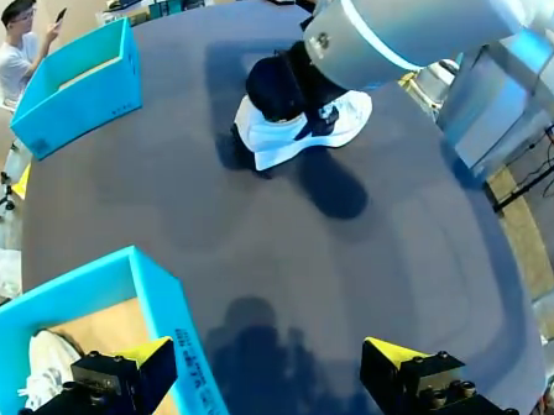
Is the surface at (x=484, y=173) further away from the camera than the surface at (x=123, y=224)?

Yep.

What's the straight distance from the surface at (x=298, y=82) over to the surface at (x=270, y=137)? Reply in plain English.

Measured in 3D, the distance from the surface at (x=298, y=82) to the surface at (x=270, y=137) is 12.1 cm.

I need to know if the surface at (x=298, y=82) is closer than 14 cm to the camera.

Nope.

Out of the surface at (x=144, y=137) and the surface at (x=210, y=303), which one is the farther away? Reply in plain English.

Measured from the camera, the farther of the surface at (x=144, y=137) and the surface at (x=210, y=303) is the surface at (x=144, y=137).

So how far away from us is the surface at (x=270, y=137) in this picture? Reply in plain English.

Looking through the camera, the surface at (x=270, y=137) is about 38.4 cm away.

How far apart, point to point, are the surface at (x=144, y=137) and the surface at (x=210, y=303)? Reply in plain English.

Measured point to point, the surface at (x=144, y=137) and the surface at (x=210, y=303) are 35.1 cm apart.

Please report the distance between the lens and the surface at (x=402, y=272). Reply in plain English.

Seen from the camera, the surface at (x=402, y=272) lies at a depth of 36.7 cm.

